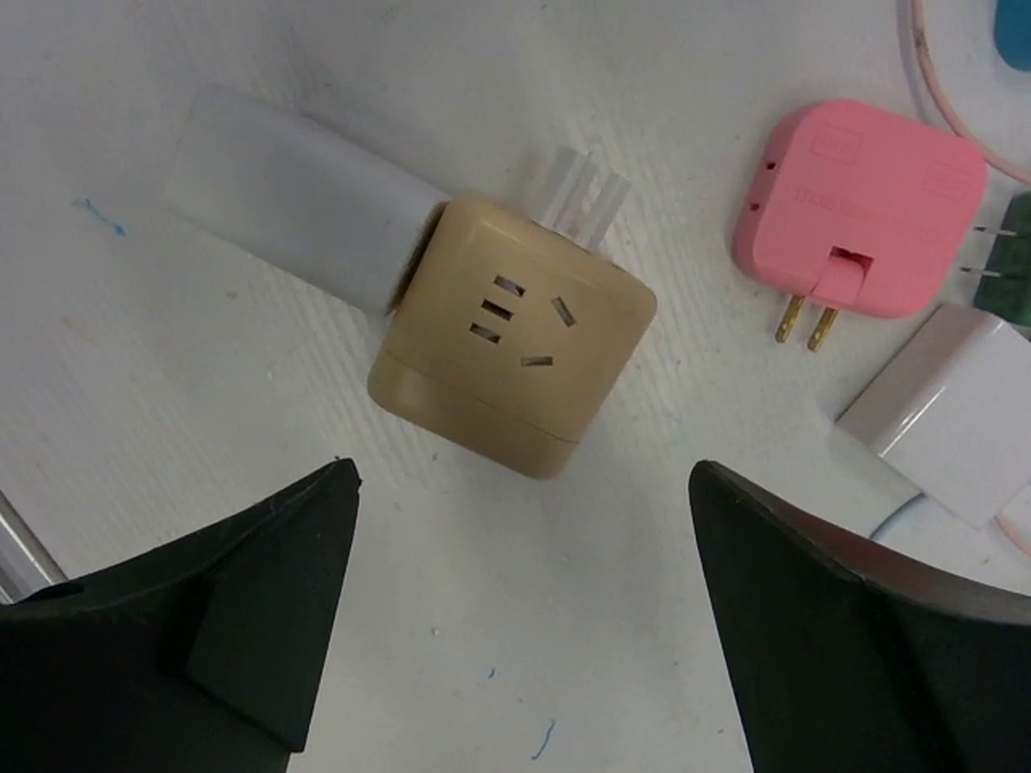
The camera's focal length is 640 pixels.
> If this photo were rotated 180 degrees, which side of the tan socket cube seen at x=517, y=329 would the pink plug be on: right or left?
Left.
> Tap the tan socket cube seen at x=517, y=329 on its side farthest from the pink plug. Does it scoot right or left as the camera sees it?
Right.
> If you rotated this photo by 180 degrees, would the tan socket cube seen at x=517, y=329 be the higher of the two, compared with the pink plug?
Yes.
